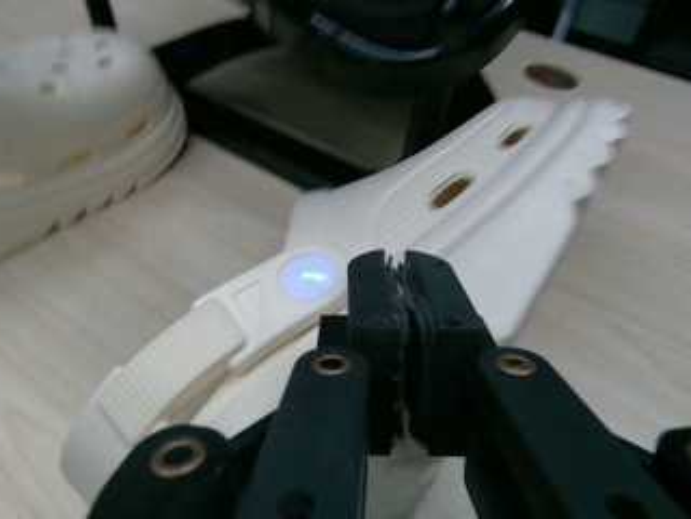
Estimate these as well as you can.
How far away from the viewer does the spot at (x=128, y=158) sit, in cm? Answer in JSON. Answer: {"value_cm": 26.5}
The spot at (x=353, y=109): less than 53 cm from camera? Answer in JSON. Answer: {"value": true}
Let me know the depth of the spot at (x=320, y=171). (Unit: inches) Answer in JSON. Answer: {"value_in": 11.2}
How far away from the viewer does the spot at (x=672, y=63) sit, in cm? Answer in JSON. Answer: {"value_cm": 98.9}
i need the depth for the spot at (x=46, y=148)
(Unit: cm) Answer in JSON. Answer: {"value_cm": 22.8}
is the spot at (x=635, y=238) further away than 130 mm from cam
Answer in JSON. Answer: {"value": true}
